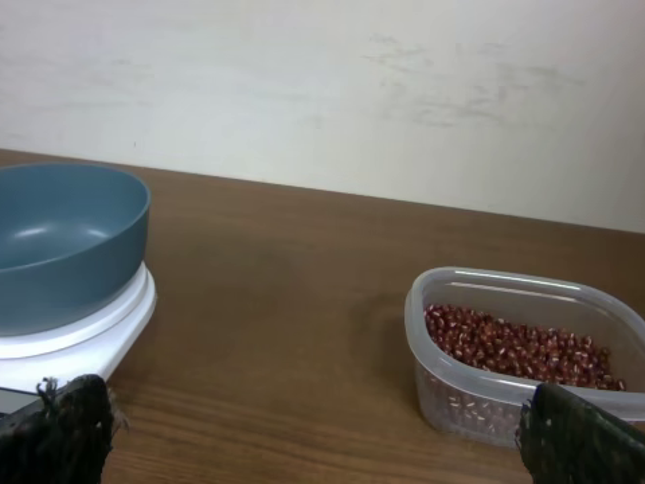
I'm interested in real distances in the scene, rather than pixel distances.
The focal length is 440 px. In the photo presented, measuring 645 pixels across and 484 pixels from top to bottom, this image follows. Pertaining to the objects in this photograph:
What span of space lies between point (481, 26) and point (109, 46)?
0.475 m

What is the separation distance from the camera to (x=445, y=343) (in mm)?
296

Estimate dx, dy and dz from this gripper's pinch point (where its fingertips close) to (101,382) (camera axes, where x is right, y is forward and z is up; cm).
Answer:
(-4.7, -0.2, 0.5)

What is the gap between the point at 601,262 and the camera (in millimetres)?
516

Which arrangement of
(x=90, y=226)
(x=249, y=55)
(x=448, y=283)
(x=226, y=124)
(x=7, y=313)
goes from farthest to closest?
(x=226, y=124)
(x=249, y=55)
(x=90, y=226)
(x=448, y=283)
(x=7, y=313)

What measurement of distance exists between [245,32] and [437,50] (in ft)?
0.784

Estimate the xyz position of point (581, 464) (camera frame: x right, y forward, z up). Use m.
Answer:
(0.046, 0.077, -0.039)

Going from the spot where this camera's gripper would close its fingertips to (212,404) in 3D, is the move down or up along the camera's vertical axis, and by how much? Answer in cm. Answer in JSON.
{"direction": "down", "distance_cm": 7.6}

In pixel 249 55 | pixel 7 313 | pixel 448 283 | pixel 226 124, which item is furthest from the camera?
pixel 226 124

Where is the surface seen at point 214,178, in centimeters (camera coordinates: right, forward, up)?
(-15.8, 63.8, 9.3)

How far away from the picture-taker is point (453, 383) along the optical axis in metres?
0.245

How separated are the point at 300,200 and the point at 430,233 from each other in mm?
178

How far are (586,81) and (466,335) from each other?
15.62 inches

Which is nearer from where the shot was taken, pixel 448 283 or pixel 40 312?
pixel 40 312

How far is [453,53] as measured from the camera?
52.4 cm

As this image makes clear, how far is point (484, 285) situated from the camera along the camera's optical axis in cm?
33.0

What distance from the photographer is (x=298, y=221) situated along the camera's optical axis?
0.542m

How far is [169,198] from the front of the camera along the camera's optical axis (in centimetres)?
56.7

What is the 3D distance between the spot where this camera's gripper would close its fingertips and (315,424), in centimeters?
21.5

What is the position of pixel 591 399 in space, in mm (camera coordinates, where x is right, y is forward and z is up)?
(145, 234, -85)

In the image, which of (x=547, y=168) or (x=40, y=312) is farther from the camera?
(x=547, y=168)

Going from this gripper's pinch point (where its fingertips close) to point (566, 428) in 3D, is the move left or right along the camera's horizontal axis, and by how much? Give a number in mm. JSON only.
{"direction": "right", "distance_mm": 46}

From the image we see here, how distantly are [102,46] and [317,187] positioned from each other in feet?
1.128

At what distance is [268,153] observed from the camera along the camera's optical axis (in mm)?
617

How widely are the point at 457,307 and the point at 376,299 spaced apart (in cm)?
9.8

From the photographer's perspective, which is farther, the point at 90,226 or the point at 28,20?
the point at 28,20

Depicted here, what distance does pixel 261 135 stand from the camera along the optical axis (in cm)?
60.5
